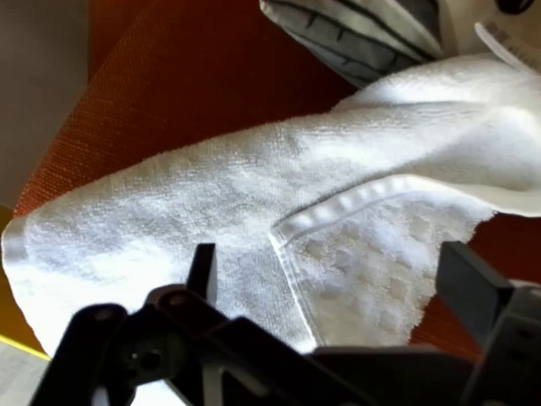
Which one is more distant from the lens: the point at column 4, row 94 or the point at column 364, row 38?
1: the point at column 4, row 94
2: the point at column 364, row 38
1

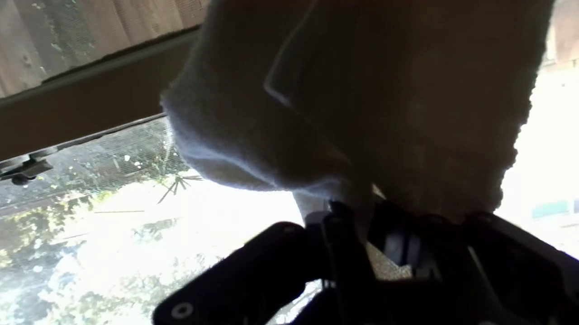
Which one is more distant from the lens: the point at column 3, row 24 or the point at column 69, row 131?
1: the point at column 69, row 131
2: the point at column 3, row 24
2

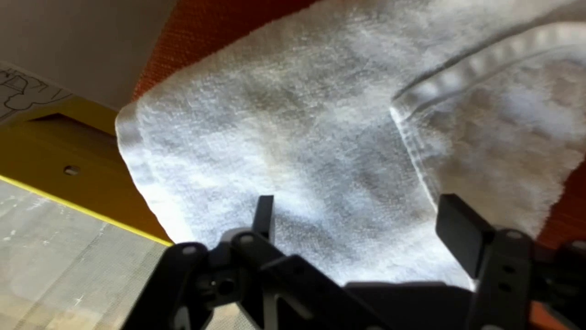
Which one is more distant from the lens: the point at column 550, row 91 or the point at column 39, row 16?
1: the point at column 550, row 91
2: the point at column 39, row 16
2

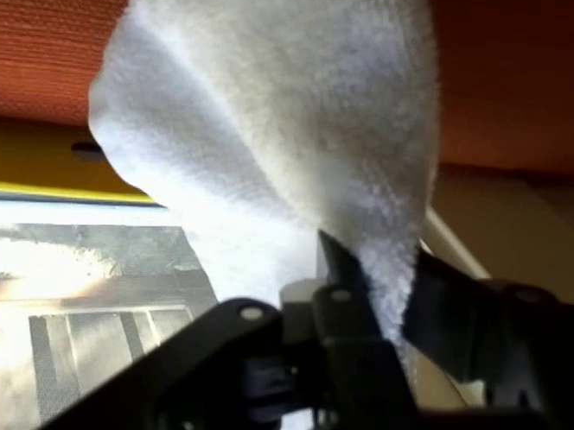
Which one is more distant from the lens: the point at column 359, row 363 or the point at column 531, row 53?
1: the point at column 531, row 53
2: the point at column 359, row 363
1

